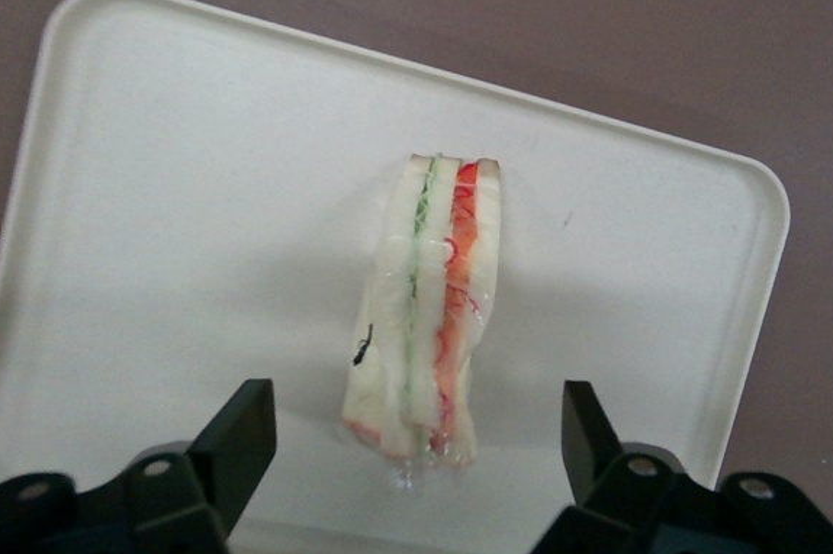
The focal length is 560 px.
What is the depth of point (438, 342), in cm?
21.3
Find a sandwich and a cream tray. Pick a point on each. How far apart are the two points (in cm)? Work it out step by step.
Sandwich: at (430, 309), depth ≈ 21.2 cm
Cream tray: at (185, 192), depth ≈ 27.3 cm
Offset in the image plane ≈ 13.2 cm
Depth offset = 27.3 − 21.2 = 6.1 cm
Distance = √(offset in the image plane² + depth offset²) = √(13.2² + 6.1²) = 14.5 cm
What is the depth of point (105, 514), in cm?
10.2
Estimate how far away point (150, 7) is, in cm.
26.3
